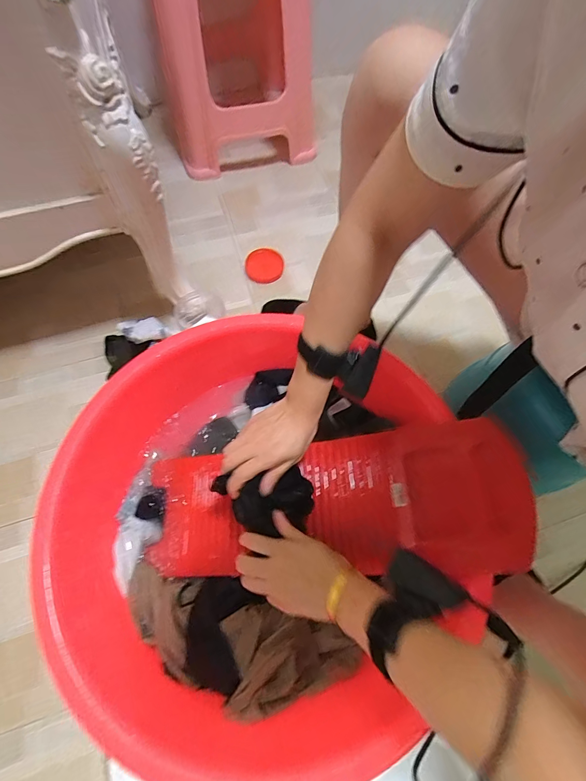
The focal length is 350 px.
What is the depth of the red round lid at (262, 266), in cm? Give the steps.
Edge pixels: (244, 266), (284, 266)
Actual span ≈ 10.0 cm
Span in pixels = 284 - 244 = 40 px
Depth = focal length · actual span / span in pixels = 350 · 10.0 / 40 = 87.5 cm
